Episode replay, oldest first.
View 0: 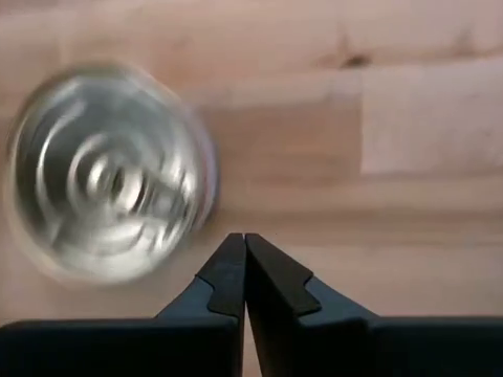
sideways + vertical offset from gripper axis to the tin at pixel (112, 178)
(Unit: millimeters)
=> left: 50 mm and up: 13 mm
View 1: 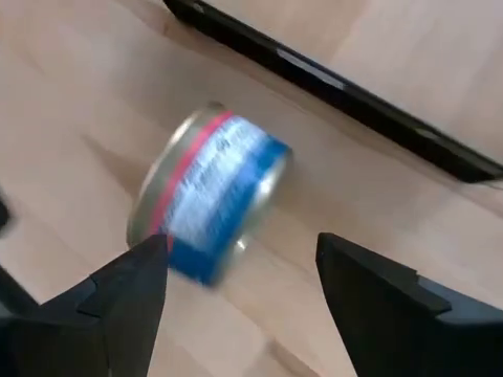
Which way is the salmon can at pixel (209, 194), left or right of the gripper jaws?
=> left
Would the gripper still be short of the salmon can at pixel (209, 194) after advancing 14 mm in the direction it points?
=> yes
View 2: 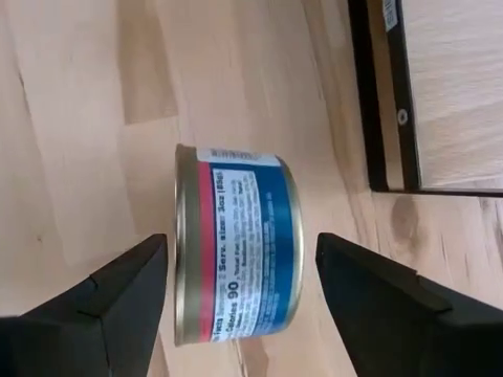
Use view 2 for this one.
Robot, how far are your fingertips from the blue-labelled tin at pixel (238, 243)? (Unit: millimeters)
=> approx. 4 mm
